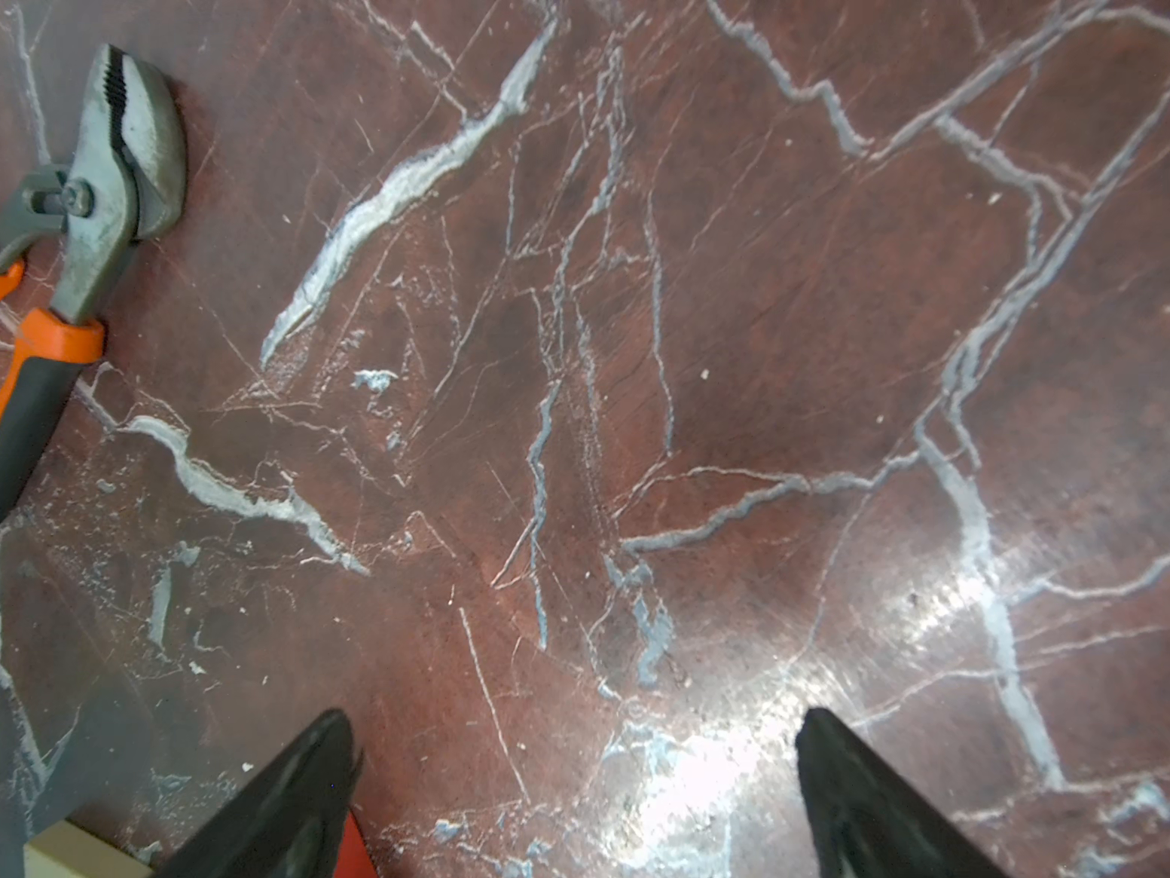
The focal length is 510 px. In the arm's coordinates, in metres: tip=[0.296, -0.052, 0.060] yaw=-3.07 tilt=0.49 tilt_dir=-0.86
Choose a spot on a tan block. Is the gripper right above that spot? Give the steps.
Tan block: pixel (79, 865)
Going straight down, the gripper lands at: (629, 623)
Error right in the image ≈ -0.234 m
Error up in the image ≈ -0.128 m
Image right, in the arm's axes = (cos(yaw), sin(yaw)) = (cos(-3.07), sin(-3.07)) = (-0.997, -0.072)
Image up, in the arm's axes = (-sin(yaw), cos(yaw)) = (0.072, -0.997)
Move = error right × image right + error up × image up = -0.234 × (-0.997, -0.072) + (-0.128) × (0.072, -0.997) = (0.224, 0.144) m
Goal = tip + move = (0.296, -0.052) + (0.224, 0.144) = (0.520, 0.092) m
Distance to move = √(0.224² + 0.144²) = 0.266 m
Lined up (within 0.02 m)? 0.266 ≥ 0.02, so no
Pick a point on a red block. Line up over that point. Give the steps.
Red block: pixel (352, 865)
Going straight down, the gripper lands at: (629, 623)
Error right in the image ≈ -0.096 m
Error up in the image ≈ -0.092 m
Image right, in the arm's axes = (cos(yaw), sin(yaw)) = (cos(-3.07), sin(-3.07)) = (-0.997, -0.072)
Image up, in the arm's axes = (-sin(yaw), cos(yaw)) = (0.072, -0.997)
Move = error right × image right + error up × image up = -0.096 × (-0.997, -0.072) + (-0.092) × (0.072, -0.997) = (0.089, 0.099) m
Goal = tip + move = (0.296, -0.052) + (0.089, 0.099) = (0.385, 0.047) m
Distance to move = √(0.089² + 0.099²) = 0.133 m
Lined up already (within 0.02 m)? 0.133 ≥ 0.02, so no
